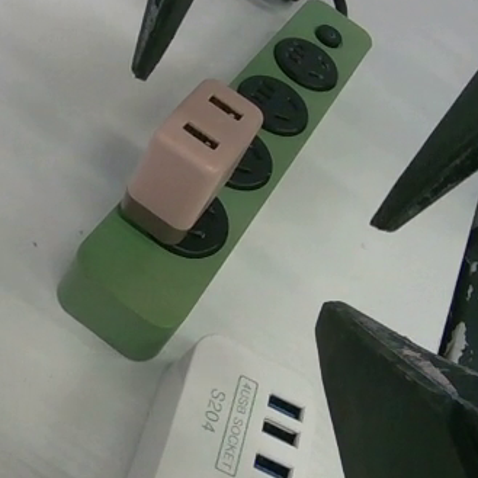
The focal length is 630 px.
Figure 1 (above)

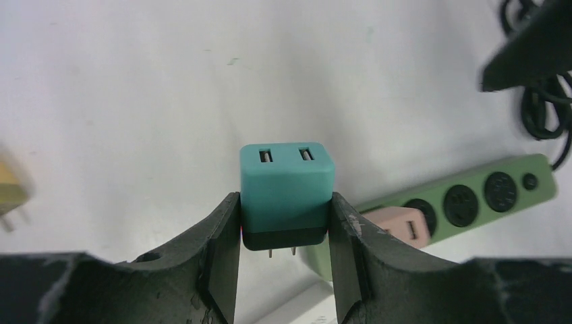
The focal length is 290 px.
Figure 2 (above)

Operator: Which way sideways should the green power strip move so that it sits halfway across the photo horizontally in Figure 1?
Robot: right
